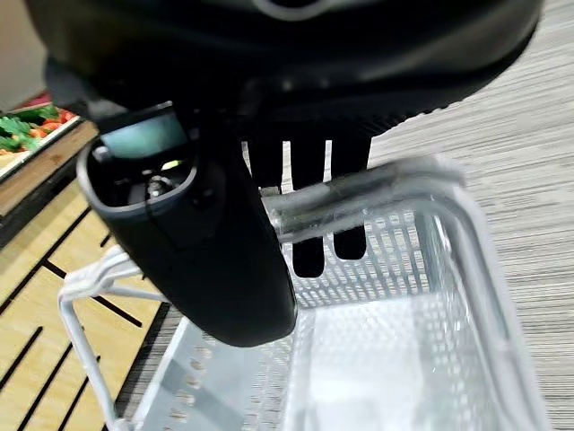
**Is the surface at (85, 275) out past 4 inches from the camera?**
yes

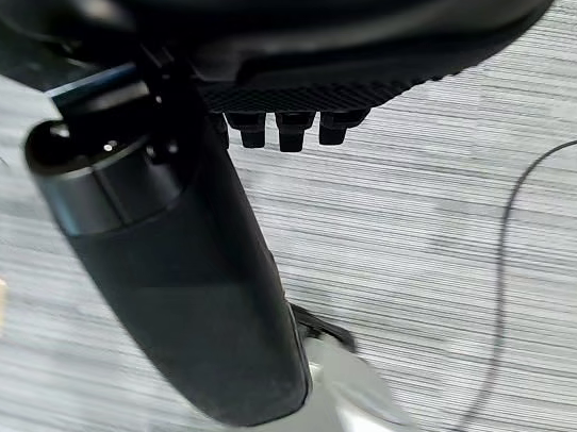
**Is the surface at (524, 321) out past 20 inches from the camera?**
yes

